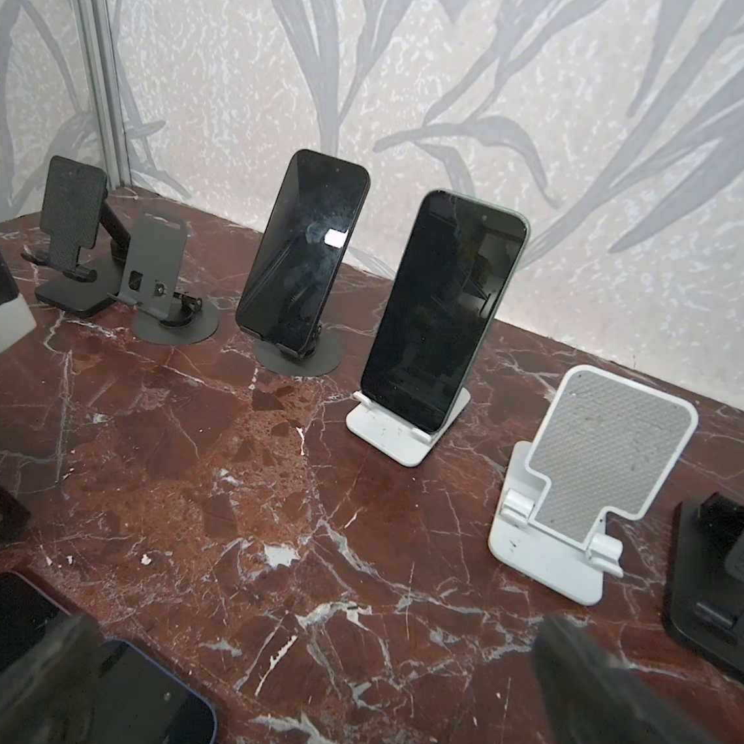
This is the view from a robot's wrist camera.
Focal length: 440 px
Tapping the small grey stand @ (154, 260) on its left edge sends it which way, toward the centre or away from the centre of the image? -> Toward the centre.
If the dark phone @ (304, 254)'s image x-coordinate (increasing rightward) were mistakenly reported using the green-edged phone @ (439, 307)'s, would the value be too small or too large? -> Too large.
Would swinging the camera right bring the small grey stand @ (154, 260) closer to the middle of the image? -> No.
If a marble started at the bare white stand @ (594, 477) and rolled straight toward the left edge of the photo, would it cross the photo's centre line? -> Yes.
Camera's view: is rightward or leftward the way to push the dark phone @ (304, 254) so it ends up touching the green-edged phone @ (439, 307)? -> Rightward.
